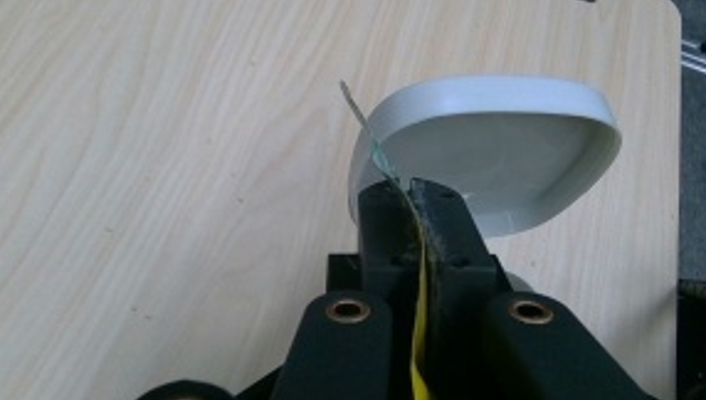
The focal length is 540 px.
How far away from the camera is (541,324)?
69 mm

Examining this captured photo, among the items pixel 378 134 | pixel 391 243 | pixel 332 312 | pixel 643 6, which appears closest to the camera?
pixel 332 312

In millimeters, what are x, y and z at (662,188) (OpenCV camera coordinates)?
(201, -7, 344)

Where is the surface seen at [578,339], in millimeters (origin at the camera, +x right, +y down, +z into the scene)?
(28, 17, 66)

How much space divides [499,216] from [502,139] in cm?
4.6

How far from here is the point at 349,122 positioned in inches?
13.08

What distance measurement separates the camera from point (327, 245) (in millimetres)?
296

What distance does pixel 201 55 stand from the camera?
338 millimetres

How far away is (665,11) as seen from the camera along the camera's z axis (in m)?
0.41

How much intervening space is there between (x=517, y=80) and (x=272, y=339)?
0.626 ft

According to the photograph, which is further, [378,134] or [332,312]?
[378,134]

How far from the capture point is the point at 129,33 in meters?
0.34

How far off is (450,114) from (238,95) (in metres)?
0.23

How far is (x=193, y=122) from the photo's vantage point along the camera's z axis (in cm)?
31.7

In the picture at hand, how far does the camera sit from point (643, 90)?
14.87 inches

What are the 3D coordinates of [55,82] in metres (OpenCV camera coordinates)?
(-0.177, -0.070, 0.316)

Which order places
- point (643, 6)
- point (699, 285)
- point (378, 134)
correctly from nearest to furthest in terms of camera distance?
point (378, 134), point (699, 285), point (643, 6)

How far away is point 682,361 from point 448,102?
0.933ft

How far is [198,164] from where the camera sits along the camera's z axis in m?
0.31

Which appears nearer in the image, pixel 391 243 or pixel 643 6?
pixel 391 243

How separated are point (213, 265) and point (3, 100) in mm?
160

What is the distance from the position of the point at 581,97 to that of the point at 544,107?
13 mm

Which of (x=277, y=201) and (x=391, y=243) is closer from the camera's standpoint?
(x=391, y=243)
